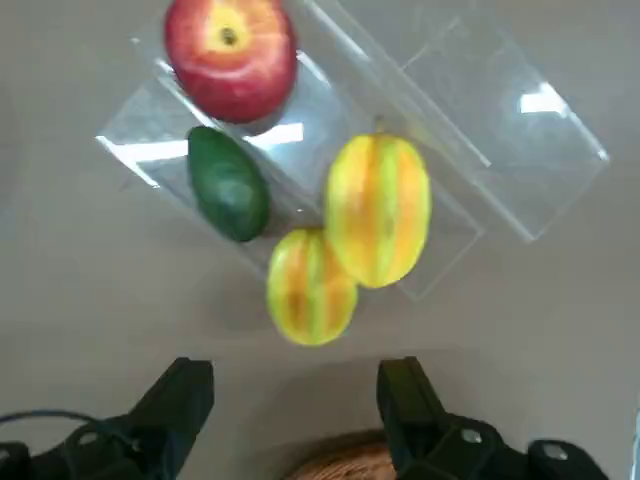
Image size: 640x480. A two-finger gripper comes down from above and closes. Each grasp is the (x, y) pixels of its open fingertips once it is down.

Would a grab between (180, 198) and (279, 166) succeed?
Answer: Yes

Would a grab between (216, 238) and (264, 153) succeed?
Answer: Yes

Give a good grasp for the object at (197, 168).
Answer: [[185, 197], [274, 167]]

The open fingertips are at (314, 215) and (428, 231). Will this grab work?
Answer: Yes

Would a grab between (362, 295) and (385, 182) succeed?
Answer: No

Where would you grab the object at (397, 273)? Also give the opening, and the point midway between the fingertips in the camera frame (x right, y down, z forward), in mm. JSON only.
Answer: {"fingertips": [[310, 208], [437, 212]], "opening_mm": 90, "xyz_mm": [36, -23, 267]}

